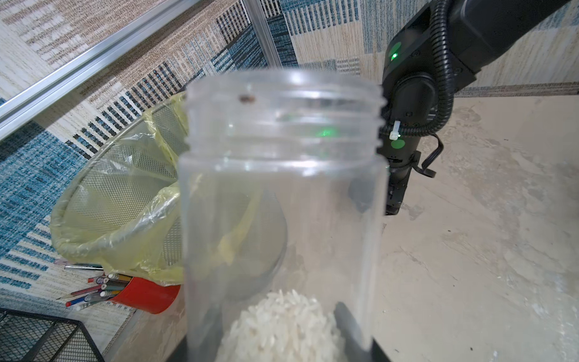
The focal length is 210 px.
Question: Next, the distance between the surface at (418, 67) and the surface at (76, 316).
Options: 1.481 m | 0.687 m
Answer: 0.687 m

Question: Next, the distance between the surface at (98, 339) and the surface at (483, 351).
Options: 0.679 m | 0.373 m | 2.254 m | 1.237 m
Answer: 0.679 m

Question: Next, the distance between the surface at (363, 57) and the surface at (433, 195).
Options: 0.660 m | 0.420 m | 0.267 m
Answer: 0.420 m

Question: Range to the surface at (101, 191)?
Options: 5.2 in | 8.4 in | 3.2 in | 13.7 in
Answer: 13.7 in

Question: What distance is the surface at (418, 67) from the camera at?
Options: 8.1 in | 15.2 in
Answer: 8.1 in

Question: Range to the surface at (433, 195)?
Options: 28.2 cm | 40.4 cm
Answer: 40.4 cm

